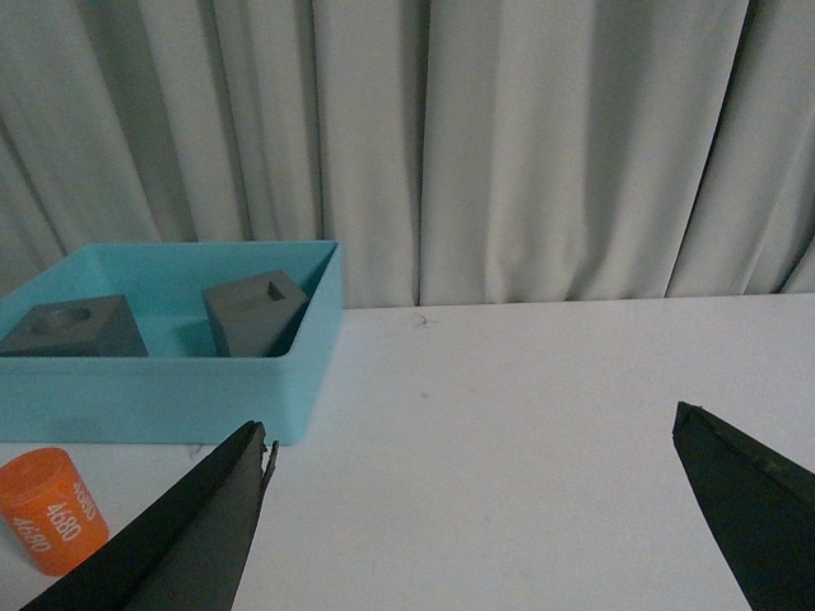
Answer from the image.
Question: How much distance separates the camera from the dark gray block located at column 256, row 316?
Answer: 49.1 centimeters

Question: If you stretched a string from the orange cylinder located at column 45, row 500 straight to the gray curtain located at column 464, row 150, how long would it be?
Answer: 46.5 centimeters

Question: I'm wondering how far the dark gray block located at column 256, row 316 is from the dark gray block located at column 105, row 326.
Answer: 14.4 centimeters

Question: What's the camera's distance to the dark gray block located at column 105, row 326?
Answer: 48.2 centimeters

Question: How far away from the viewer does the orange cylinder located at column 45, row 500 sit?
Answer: 32.4 centimeters

